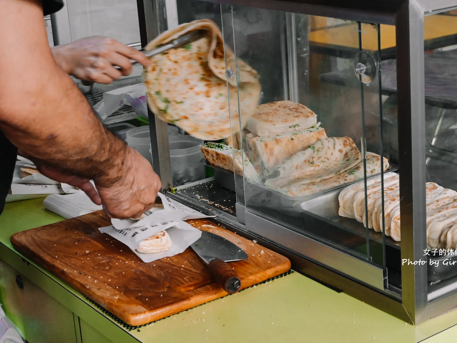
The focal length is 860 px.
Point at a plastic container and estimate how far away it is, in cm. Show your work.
Position in the image: (186, 159)
Endpoints: (182, 135), (189, 181)
Apparent size = √((189 − 182)² + (181 − 135)²) = 47 px
Physical size ≈ 9.6 cm
Distance = focal length × physical size / apparent size = 860 × 9.6 / 47 = 175.7 cm
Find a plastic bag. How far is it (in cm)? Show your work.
Position in the image: (122, 99)
Endpoints: (94, 107), (146, 96)
Apparent size = √((146 − 94)² + (107 − 96)²) = 53 px
Physical size ≈ 13.1 cm
Distance = focal length × physical size / apparent size = 860 × 13.1 / 53 = 212.6 cm
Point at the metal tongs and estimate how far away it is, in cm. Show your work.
Position in the image: (163, 49)
Endpoints: (84, 84), (204, 30)
Apparent size = √((204 − 84)² + (84 − 30)²) = 132 px
Physical size ≈ 22.7 cm
Distance = focal length × physical size / apparent size = 860 × 22.7 / 132 = 147.9 cm
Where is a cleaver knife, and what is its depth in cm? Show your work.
Position in the image: (220, 259)
Endpoints: (203, 230), (238, 290)
Apparent size = √((238 − 203)² + (290 − 230)²) = 69 px
Physical size ≈ 11.2 cm
Distance = focal length × physical size / apparent size = 860 × 11.2 / 69 = 139.6 cm
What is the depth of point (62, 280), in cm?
143.5
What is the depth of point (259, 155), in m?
1.465
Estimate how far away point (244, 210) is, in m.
1.524
